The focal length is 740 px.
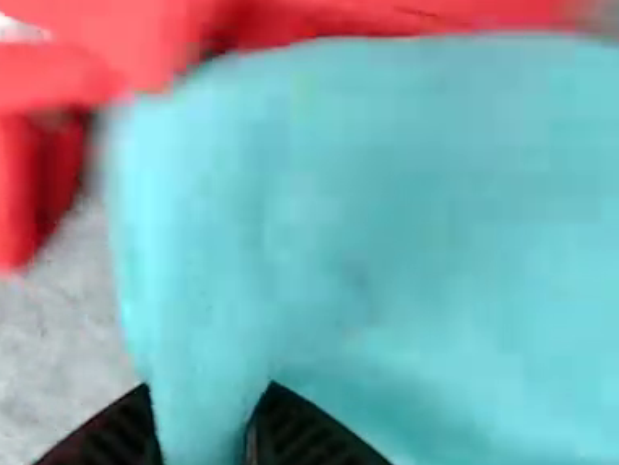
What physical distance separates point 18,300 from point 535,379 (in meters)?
0.12

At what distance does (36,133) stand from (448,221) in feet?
0.28

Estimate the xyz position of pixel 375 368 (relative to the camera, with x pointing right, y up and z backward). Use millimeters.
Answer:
(14, -30, -163)

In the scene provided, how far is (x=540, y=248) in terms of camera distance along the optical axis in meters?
0.16

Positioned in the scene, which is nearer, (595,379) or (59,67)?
(59,67)

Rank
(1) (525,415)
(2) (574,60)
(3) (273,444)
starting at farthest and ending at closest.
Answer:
1. (1) (525,415)
2. (2) (574,60)
3. (3) (273,444)

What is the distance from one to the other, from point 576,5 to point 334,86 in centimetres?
5.0

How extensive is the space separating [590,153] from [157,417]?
0.313 ft

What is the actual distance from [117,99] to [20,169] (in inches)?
1.00

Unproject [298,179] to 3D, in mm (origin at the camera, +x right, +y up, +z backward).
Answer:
(-2, 10, -143)

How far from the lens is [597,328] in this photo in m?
0.16

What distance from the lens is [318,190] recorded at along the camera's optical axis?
5.69 inches

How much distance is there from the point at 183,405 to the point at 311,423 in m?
0.02

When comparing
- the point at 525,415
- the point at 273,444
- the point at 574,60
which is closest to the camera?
the point at 273,444

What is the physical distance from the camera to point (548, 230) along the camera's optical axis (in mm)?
154

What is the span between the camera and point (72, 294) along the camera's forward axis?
0.18 meters

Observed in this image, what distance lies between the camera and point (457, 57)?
138 mm

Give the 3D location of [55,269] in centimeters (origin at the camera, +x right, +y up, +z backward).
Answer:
(-6.2, -0.9, -17.7)

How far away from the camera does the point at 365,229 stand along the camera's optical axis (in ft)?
0.49

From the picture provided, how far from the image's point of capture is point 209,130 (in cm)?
13.6

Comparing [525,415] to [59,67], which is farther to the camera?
[525,415]

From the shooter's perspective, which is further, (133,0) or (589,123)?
(589,123)

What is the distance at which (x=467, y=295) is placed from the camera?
0.16m
